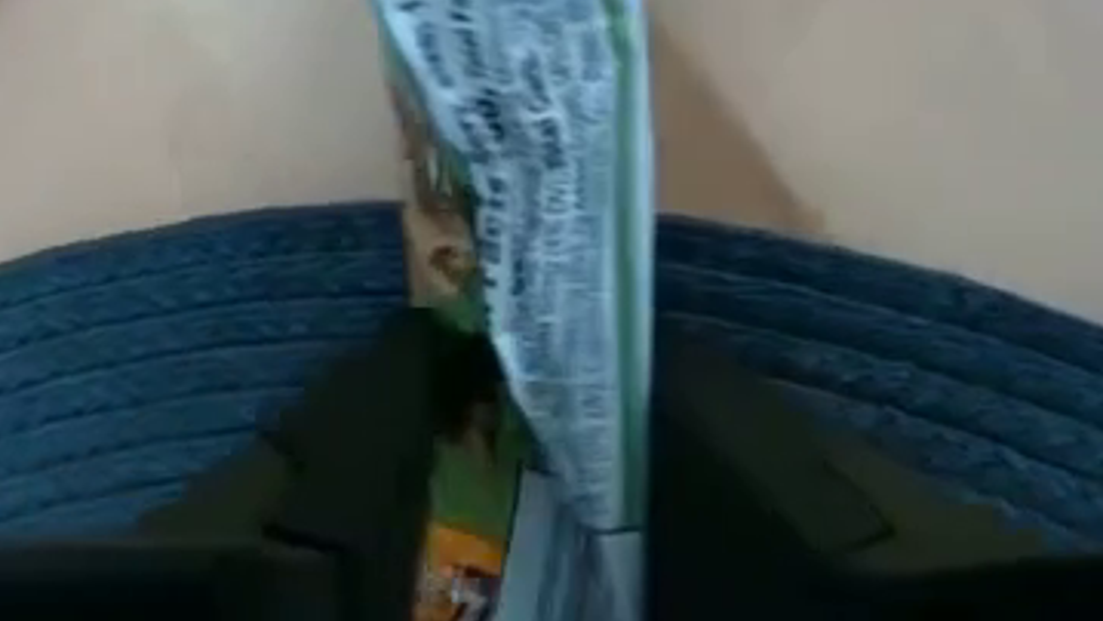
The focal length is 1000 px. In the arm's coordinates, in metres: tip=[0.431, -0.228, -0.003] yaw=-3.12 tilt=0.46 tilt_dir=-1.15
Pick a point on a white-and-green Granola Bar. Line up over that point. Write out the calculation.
White-and-green Granola Bar: pixel (511, 142)
Spot straight below the gripper: (526, 355)
Offset right in the image: about 0.001 m
Offset up in the image: about 0.021 m
Image right, in the arm's axes = (cos(yaw), sin(yaw)) = (cos(-3.12), sin(-3.12)) = (-1.000, -0.022)
Image up, in the arm's axes = (-sin(yaw), cos(yaw)) = (0.022, -1.000)
Move = offset right * image right + offset up * image up = 0.001 * (-1.000, -0.022) + 0.021 * (0.022, -1.000) = (-0.001, -0.021) m
Target = tip + move = (0.431, -0.228) + (-0.001, -0.021) = (0.430, -0.249) m
Length of the move = sqrt((-0.001)^2 + (-0.021)^2) = 0.021 m
Lined up already (within 0.02 m)? 0.021 >= 0.02, so no
